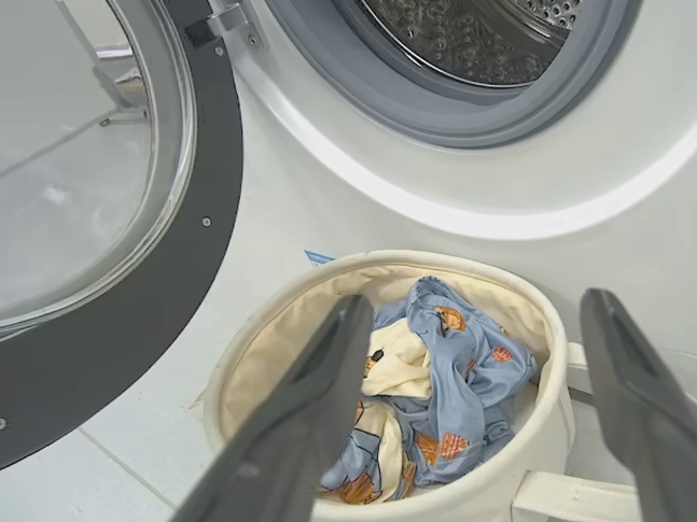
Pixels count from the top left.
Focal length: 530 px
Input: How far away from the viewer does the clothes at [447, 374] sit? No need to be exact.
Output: Somewhere near 41 cm.
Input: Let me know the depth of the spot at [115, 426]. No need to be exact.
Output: Maybe 83 cm.
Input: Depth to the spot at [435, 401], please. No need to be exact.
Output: It's 41 cm away.
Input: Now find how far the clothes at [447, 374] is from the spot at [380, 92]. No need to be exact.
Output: About 24 cm, straight-line.
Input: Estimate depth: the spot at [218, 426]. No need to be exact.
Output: The spot at [218, 426] sits about 43 cm away.
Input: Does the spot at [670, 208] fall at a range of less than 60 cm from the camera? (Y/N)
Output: Y
